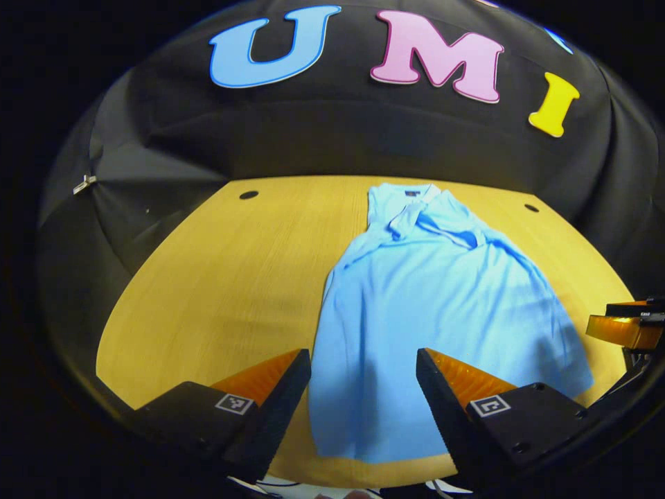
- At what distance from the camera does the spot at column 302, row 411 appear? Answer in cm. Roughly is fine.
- It's about 16 cm away.
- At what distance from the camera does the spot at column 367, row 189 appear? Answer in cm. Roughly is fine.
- It's about 54 cm away.
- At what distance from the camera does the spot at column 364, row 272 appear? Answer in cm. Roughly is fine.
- It's about 30 cm away.
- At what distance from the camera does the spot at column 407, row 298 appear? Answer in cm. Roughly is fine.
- It's about 26 cm away.
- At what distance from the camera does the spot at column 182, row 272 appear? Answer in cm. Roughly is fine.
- It's about 32 cm away.
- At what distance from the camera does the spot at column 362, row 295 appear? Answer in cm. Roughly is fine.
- It's about 27 cm away.
